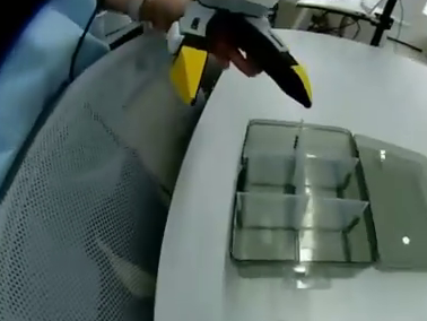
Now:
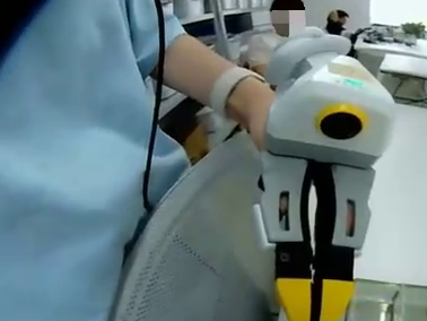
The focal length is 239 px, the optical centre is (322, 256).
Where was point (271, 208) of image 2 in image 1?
[187, 20]
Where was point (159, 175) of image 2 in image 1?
[88, 51]
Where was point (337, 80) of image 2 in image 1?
out of view
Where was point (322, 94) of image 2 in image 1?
out of view
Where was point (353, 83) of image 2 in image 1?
out of view
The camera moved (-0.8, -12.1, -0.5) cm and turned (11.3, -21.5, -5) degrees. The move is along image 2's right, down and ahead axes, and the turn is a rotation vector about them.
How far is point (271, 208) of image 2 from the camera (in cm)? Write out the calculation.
Same point in image 1: (187, 20)
Lens distortion: too large to triangulate
Estimated depth ≈ 14.2 cm
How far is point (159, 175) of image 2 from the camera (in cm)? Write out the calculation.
Same point in image 1: (88, 51)
Lens distortion: too large to triangulate
Estimated depth ≈ 19.2 cm
